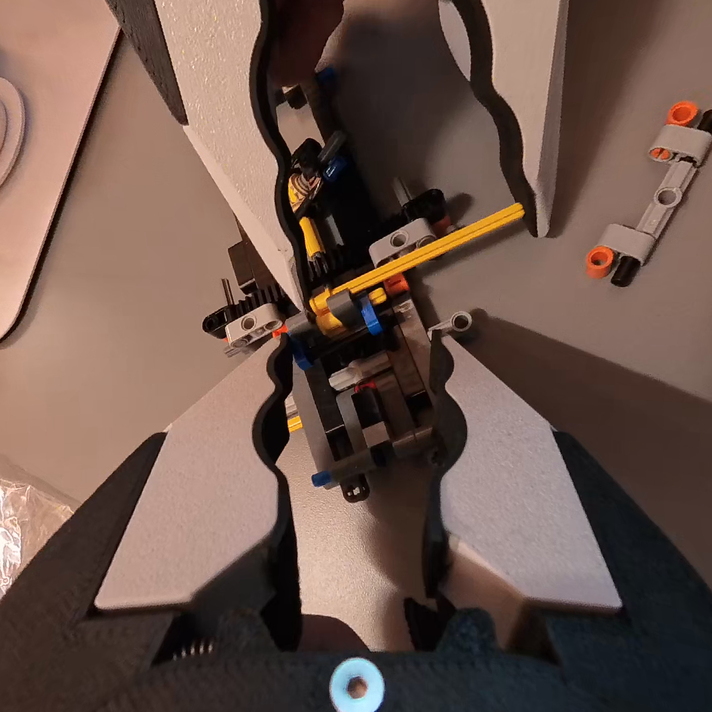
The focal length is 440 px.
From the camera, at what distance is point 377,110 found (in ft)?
0.62

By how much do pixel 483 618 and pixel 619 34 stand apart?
0.20 m

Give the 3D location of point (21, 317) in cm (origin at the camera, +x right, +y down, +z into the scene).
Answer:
(-18.5, -1.9, 24.8)

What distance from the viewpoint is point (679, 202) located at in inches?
5.37

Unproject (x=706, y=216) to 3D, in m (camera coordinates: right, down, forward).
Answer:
(0.110, -0.042, 0.139)

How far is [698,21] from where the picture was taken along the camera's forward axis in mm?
152

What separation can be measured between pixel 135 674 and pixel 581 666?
0.181ft

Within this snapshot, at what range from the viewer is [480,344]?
0.16 m

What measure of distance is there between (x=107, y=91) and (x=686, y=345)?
0.30 m

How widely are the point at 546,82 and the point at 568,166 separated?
4.7 centimetres

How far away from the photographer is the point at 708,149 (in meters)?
0.14

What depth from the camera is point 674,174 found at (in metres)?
0.14

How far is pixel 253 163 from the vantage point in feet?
0.42

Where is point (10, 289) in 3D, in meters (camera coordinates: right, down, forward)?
(-0.192, -0.035, 0.250)

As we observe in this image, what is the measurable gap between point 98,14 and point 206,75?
22.1cm

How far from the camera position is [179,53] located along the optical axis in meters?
0.11

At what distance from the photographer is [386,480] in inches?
6.21
